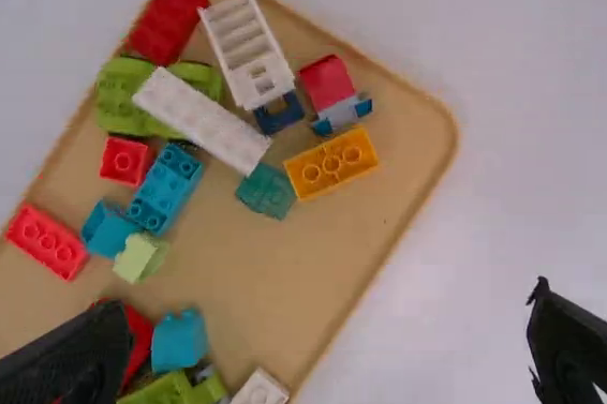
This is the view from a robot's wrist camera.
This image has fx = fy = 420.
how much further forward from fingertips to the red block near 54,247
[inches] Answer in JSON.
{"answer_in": 8}
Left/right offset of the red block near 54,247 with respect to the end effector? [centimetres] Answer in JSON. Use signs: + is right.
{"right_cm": -21}
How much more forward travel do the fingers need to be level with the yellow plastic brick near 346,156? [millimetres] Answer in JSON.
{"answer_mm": 205}
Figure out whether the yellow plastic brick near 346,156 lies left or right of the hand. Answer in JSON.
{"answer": "right"}
